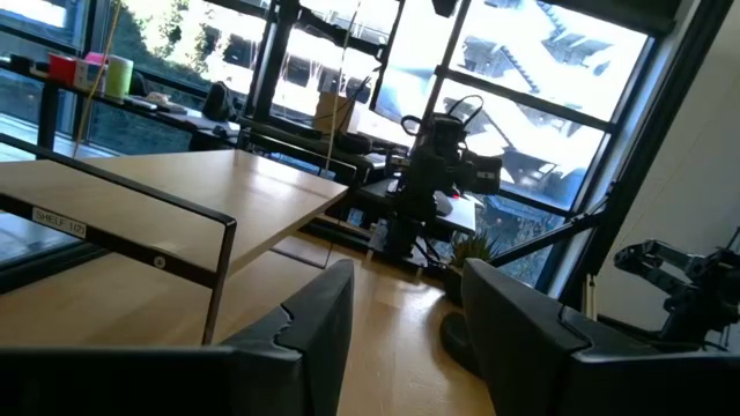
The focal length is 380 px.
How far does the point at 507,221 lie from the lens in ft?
9.423

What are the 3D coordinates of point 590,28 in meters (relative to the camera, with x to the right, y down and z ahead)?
(1.488, -1.259, 2.540)

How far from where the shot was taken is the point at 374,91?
97.0cm

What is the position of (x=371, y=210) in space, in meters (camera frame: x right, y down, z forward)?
(-0.004, -0.002, 1.037)

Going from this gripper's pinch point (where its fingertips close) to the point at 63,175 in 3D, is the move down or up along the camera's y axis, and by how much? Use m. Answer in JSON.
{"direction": "up", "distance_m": 0.046}

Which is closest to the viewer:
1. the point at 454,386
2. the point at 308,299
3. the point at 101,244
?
the point at 308,299

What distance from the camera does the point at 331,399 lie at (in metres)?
0.077

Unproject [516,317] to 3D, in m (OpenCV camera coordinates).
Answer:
(0.027, 0.020, 0.071)

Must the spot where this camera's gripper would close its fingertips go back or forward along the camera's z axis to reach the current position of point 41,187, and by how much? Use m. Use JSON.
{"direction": "forward", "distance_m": 0.135}

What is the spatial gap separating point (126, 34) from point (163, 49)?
31.3cm

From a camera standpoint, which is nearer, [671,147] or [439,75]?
[671,147]

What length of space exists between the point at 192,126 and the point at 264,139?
94.9 cm

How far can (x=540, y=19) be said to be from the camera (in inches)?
100.64

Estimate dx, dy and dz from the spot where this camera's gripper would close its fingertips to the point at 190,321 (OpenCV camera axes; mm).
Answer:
(-208, 100, 293)

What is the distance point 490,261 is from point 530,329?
2.284 ft

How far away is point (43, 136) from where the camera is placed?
2.288 metres

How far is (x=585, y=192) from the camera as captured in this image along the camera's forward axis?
9.088 ft

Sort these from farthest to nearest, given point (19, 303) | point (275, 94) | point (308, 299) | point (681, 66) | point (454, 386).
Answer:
point (275, 94) > point (681, 66) > point (454, 386) > point (19, 303) > point (308, 299)

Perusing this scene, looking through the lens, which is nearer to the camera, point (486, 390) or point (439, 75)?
point (486, 390)

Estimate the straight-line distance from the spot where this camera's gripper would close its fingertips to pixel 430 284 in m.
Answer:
0.650

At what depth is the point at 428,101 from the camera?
265.4 centimetres

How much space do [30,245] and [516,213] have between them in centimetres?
285.1

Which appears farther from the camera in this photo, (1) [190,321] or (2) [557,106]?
(2) [557,106]

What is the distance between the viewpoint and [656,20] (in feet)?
7.797

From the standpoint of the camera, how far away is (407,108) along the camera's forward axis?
8.796 ft

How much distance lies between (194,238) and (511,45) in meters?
2.856

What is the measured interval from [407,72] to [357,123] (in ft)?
4.811
